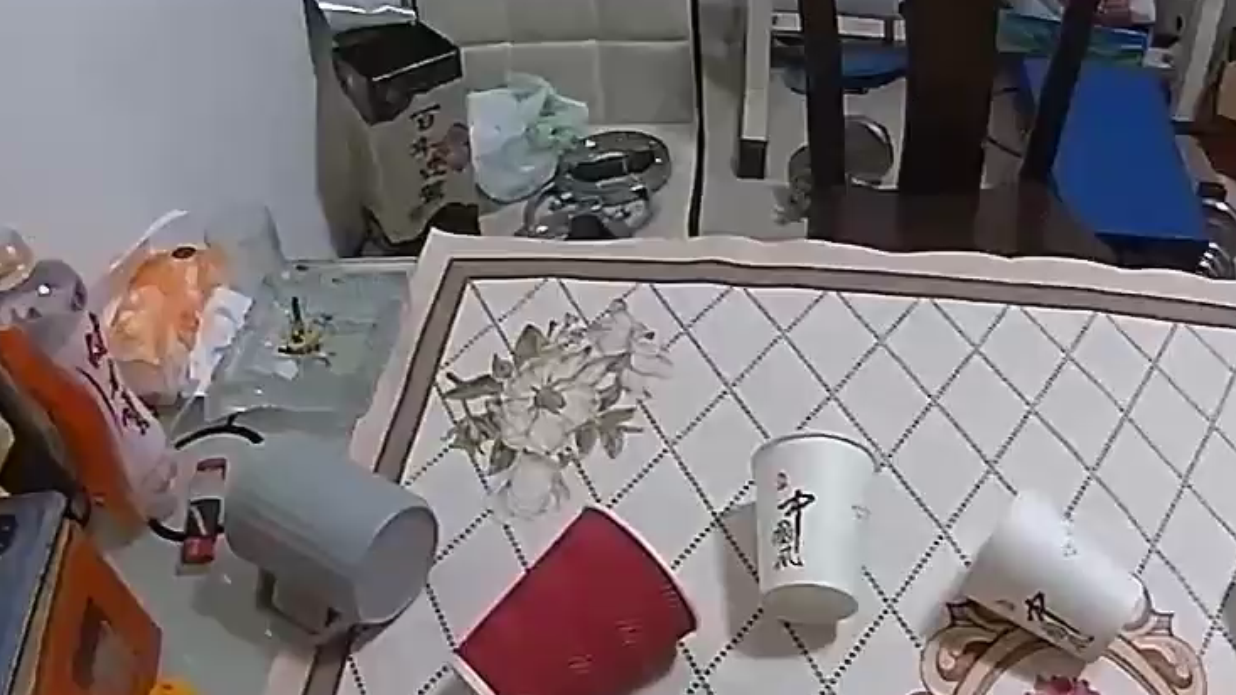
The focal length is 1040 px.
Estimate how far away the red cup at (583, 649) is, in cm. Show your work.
Actual size ≈ 7.8 cm
Endpoints: (517, 583), (627, 693)
Size in the image = √((627 − 517)² + (693 − 583)²) = 156 px
Distance from the camera = focal length × actual size ÷ size in the image = 1040 × 7.8 ÷ 156 = 52.0 cm
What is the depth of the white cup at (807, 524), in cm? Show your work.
Actual size ≈ 10.1 cm
Endpoints: (797, 623), (817, 434)
Size in the image = √((817 − 797)² + (623 − 434)²) = 190 px
Distance from the camera = focal length × actual size ÷ size in the image = 1040 × 10.1 ÷ 190 = 55.3 cm
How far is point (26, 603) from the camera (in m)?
0.454
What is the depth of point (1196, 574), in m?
0.556
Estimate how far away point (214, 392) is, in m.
0.688
